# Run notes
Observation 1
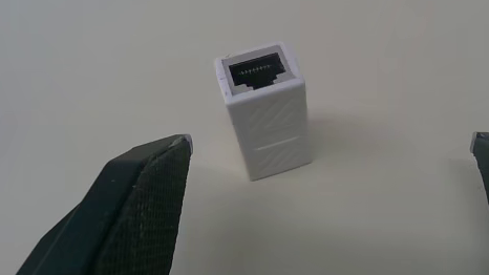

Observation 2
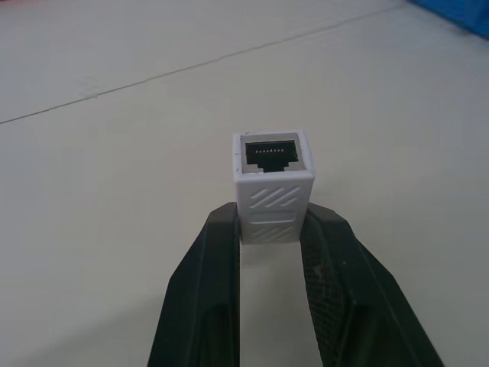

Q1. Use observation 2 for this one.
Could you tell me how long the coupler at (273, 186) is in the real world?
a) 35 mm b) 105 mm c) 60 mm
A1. a

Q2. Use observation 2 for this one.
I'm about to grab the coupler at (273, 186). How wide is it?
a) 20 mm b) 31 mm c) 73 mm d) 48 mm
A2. a

